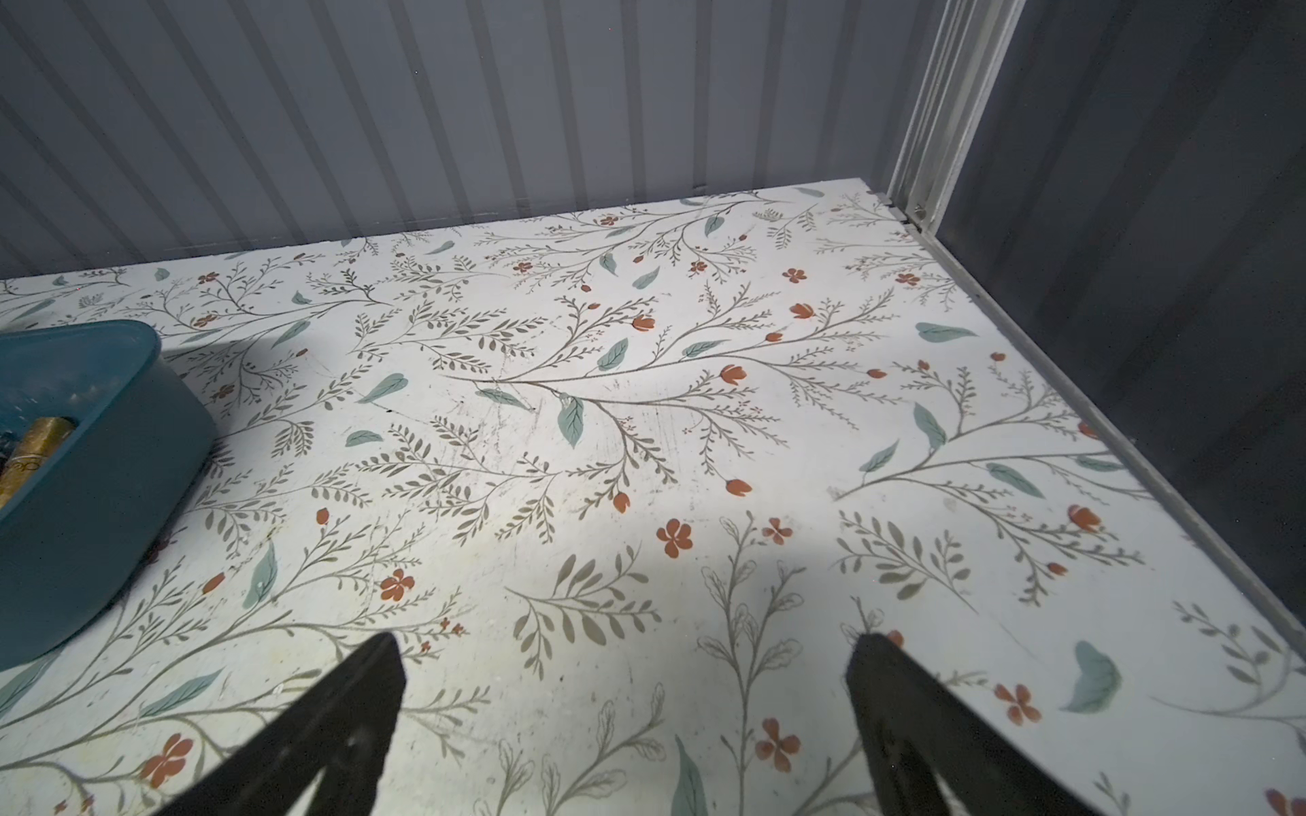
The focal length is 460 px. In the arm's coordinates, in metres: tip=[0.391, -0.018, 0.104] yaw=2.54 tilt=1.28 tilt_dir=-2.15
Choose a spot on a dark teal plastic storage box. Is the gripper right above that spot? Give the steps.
Dark teal plastic storage box: pixel (97, 500)
Where the gripper would land: (653, 763)
Gap right in the image ≈ -0.241 m
Gap up in the image ≈ 0.082 m
Image right, in the arm's axes = (cos(yaw), sin(yaw)) = (cos(2.54), sin(2.54)) = (-0.824, 0.566)
Image up, in the arm's axes = (-sin(yaw), cos(yaw)) = (-0.566, -0.824)
Move = gap right × image right + gap up × image up = -0.241 × (-0.824, 0.566) + 0.082 × (-0.566, -0.824) = (0.152, -0.204) m
Target = tip + move = (0.391, -0.018) + (0.152, -0.204) = (0.543, -0.222) m
Distance to move = √(0.152² + (-0.204)²) = 0.254 m
Lined up (within 0.02 m)? 0.254 ≥ 0.02, so no
